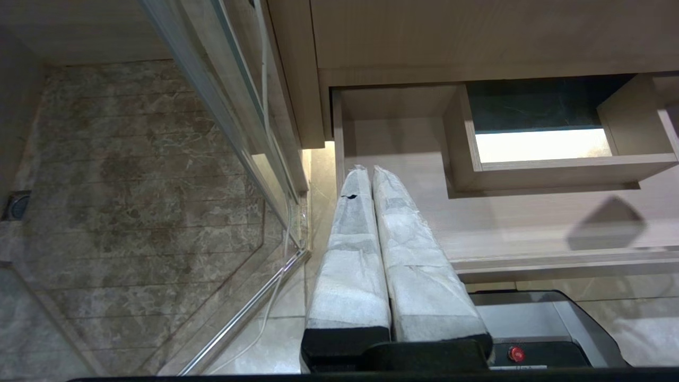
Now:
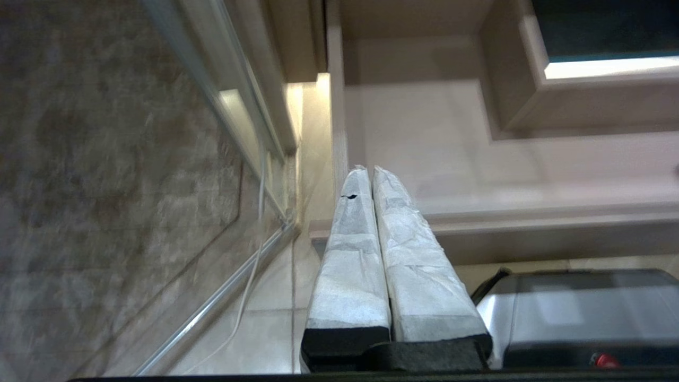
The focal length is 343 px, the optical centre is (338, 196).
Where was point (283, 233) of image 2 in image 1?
[297, 258]
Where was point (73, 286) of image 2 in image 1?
[138, 298]
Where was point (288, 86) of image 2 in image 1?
[302, 149]
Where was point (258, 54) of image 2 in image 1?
[285, 140]
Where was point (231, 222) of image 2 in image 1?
[257, 248]
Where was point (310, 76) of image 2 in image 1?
[319, 144]
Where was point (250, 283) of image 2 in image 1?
[274, 296]
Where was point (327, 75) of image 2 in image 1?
[331, 141]
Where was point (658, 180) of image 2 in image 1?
[565, 226]
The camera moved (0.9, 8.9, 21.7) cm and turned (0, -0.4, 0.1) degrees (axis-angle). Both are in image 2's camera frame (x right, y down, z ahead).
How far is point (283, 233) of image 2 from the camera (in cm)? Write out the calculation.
In image 1: (297, 258)
Lens distortion: small
Without the rotation = (297, 258) rotated by (0, 0.4, -0.1) degrees = (300, 258)
Parallax in y = 258 - 233 = 25 px
Pixels from centre = 258 - 196 = 62 px
Depth = (focal length * move down - pixels from centre * move ahead) / parallax = (343 * 8.9 - 62 * 21.7) / 25 = (3052.7 - 1345.4) / 25 = 1707.3 / 25 = 68.3 cm
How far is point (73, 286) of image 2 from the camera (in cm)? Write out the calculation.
In image 1: (138, 298)
Lens distortion: small
Without the rotation = (138, 298) rotated by (0, 0.4, -0.1) degrees = (141, 298)
Parallax in x = 141 - 73 = 68 px
Pixels from centre = 141 - 338 = -197 px
Depth = (focal length * move right - pixels from centre * move ahead) / parallax = (343 * 0.9 - (-197) * 21.7) / 68 = (308.7 - (-4274.9)) / 68 = 4583.6 / 68 = 67.4 cm
